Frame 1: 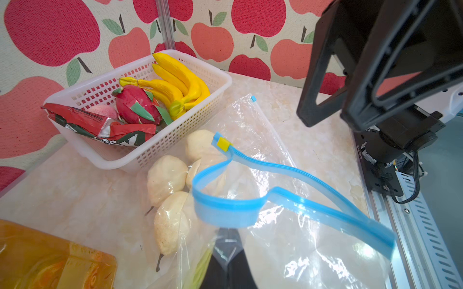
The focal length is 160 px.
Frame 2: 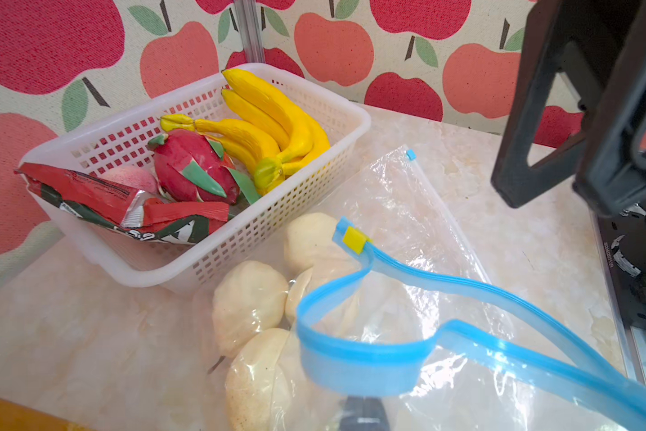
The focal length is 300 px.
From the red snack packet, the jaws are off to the right as seen in the photo.
